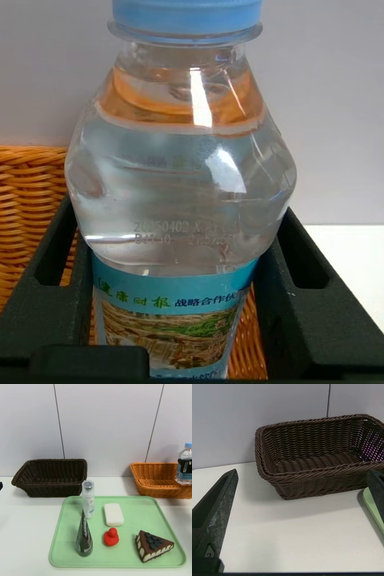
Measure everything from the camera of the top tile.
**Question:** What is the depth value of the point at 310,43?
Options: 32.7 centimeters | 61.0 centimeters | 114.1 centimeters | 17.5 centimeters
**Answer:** 17.5 centimeters

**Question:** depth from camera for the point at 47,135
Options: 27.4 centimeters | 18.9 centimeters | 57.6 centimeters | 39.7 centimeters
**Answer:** 18.9 centimeters

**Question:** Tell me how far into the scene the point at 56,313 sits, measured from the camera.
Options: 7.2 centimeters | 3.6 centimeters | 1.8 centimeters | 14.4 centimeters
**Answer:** 7.2 centimeters

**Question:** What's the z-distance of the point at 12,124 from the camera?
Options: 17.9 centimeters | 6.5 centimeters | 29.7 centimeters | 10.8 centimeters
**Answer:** 17.9 centimeters

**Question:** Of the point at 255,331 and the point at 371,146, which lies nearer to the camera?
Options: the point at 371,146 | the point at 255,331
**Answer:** the point at 255,331

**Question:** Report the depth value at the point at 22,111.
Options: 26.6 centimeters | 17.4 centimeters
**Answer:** 17.4 centimeters

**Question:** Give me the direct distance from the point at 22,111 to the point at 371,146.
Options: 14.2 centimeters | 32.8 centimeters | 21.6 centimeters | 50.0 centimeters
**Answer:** 21.6 centimeters

